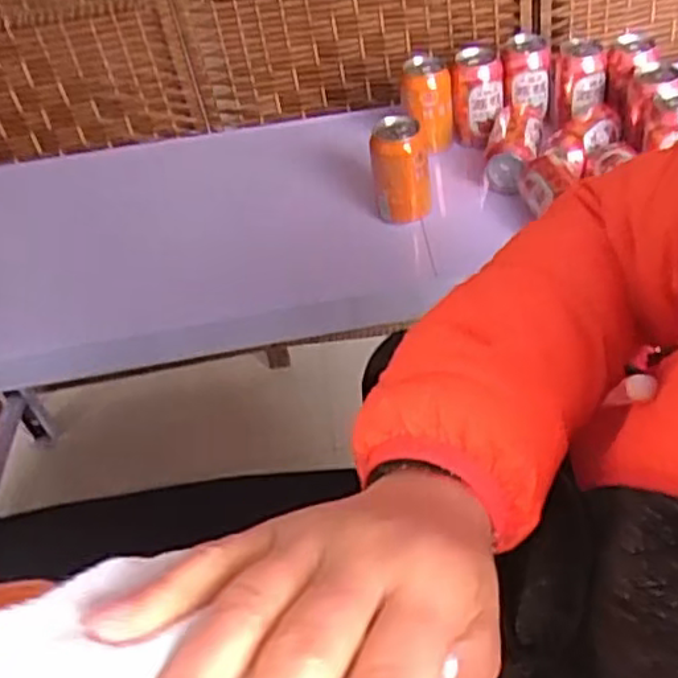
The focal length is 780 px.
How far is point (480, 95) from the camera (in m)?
1.00
